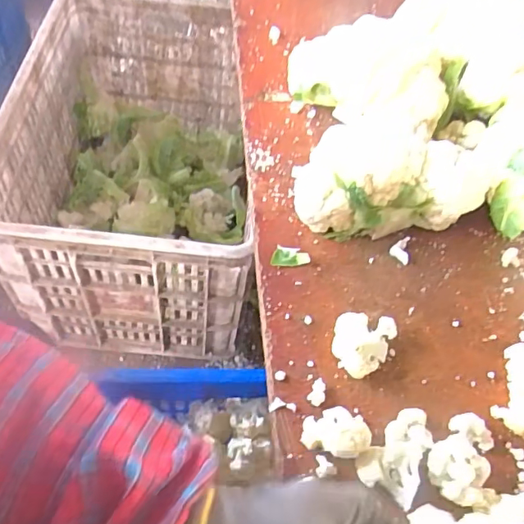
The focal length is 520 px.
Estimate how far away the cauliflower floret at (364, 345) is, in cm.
44.1
